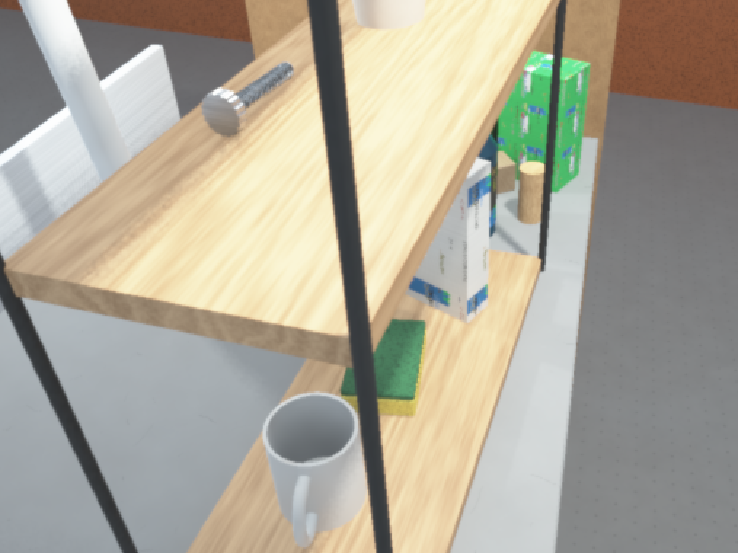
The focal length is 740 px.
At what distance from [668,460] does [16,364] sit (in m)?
1.39

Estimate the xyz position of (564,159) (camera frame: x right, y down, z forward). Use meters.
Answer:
(0.256, -0.154, 0.979)

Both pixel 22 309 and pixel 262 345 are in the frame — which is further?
pixel 22 309

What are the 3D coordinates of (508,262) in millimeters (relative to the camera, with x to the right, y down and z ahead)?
(160, -16, 855)

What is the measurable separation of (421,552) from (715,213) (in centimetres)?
217.8

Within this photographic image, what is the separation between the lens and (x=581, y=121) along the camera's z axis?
0.98m

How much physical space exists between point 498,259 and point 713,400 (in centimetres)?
119.1

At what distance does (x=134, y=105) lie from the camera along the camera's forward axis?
3.894ft

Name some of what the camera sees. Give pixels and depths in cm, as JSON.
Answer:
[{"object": "box", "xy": [532, 115], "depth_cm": 96.2}, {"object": "cylinder", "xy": [530, 192], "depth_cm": 91.7}, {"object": "bolt", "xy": [232, 106], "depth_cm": 44.5}, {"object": "sponge", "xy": [395, 368], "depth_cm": 69.3}]

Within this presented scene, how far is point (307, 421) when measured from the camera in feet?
2.03

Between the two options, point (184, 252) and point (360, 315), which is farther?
point (184, 252)

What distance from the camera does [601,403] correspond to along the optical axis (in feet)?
5.93

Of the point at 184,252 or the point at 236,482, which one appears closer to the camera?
the point at 184,252

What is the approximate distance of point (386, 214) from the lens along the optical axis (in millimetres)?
377

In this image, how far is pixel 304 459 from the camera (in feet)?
2.11

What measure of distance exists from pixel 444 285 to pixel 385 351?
105 mm

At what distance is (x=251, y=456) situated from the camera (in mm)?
659

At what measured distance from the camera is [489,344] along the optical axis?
749 mm
